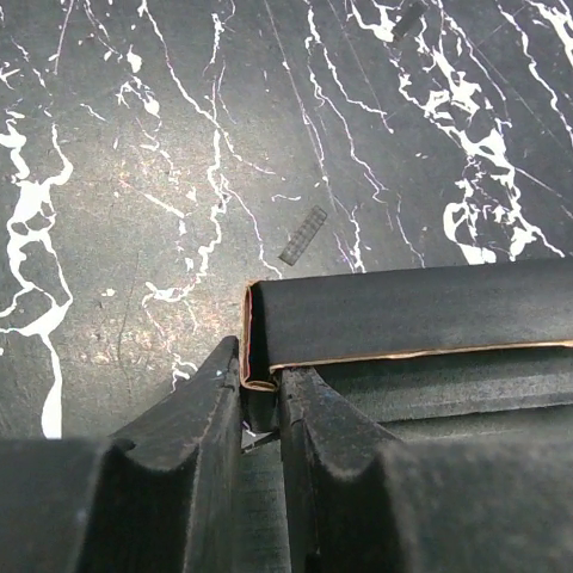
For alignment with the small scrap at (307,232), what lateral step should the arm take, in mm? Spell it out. Right: nineteen millimetres.
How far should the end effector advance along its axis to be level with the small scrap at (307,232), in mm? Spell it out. Seventy-nine millimetres.
